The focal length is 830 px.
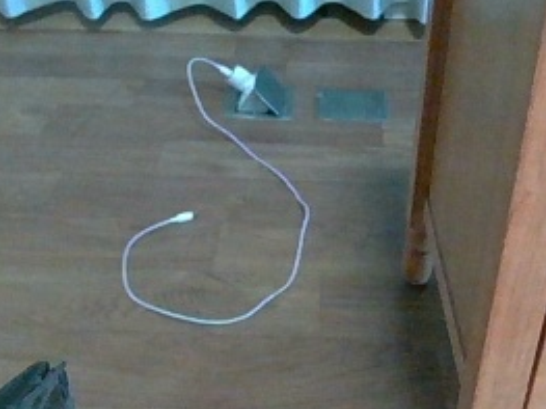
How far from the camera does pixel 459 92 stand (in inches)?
27.45

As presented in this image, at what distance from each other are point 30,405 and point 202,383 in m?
0.80

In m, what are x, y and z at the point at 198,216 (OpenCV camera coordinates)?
(-0.102, 0.018, 1.145)

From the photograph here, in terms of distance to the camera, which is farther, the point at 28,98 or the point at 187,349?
the point at 28,98

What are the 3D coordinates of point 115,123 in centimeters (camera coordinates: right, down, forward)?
(-26.1, -13.4, 139.8)

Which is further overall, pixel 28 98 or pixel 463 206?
pixel 28 98

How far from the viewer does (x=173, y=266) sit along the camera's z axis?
1.05 metres

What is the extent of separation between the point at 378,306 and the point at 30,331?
0.40m

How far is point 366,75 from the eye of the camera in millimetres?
1569

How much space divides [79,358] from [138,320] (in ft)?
0.27

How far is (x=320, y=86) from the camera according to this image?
4.998ft

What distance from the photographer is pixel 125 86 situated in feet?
5.04

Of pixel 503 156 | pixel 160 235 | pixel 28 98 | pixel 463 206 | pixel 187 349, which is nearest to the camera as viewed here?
pixel 503 156

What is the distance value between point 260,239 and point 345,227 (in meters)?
0.12

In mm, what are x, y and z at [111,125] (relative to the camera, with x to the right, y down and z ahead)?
(-266, -129, 1390)

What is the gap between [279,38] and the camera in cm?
173.9

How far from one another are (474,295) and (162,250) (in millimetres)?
559

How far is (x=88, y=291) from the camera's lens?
3.304 feet

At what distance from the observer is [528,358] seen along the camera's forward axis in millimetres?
550

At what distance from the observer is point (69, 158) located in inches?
50.77

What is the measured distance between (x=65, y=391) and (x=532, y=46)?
1.292ft

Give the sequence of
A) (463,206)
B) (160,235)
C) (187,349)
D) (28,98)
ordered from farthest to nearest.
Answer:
(28,98), (160,235), (187,349), (463,206)

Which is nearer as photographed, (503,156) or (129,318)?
(503,156)
